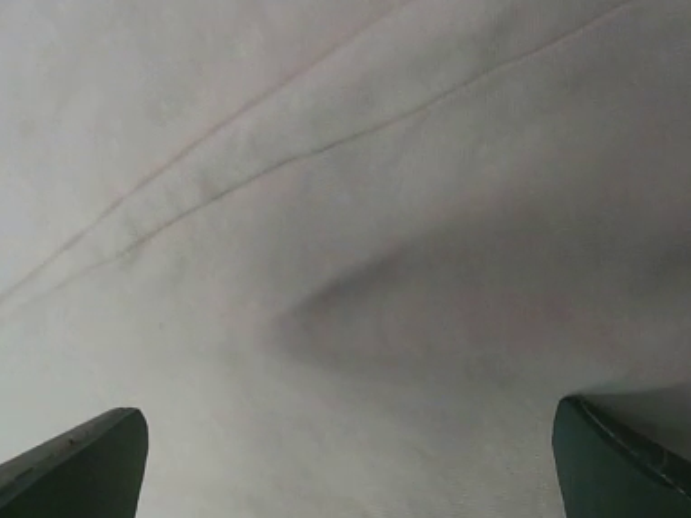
The approach depth from the fingertips to the cloth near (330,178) is about 0.04 m.
